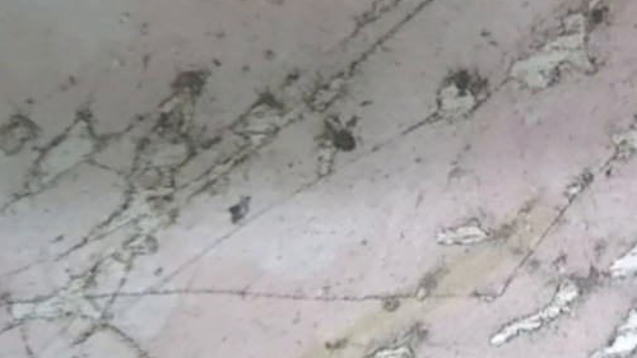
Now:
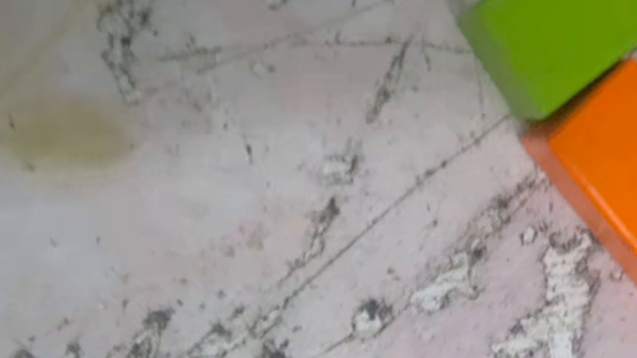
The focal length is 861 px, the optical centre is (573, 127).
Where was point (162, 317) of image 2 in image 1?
[195, 81]
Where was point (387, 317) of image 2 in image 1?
[482, 93]
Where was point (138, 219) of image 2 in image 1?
out of view
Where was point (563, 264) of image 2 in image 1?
out of view
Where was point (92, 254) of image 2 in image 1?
out of view
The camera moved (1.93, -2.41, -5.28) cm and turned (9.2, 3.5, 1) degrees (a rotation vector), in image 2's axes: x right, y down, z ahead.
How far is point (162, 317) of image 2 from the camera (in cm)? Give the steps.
Match in image 1: (195, 81)
Lens distortion: small, but non-square pixels can throw off triangulation
Depth ≈ 20.6 cm
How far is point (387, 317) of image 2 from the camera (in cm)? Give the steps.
Match in image 1: (482, 93)
Lens distortion: small, but non-square pixels can throw off triangulation
Depth ≈ 22.1 cm
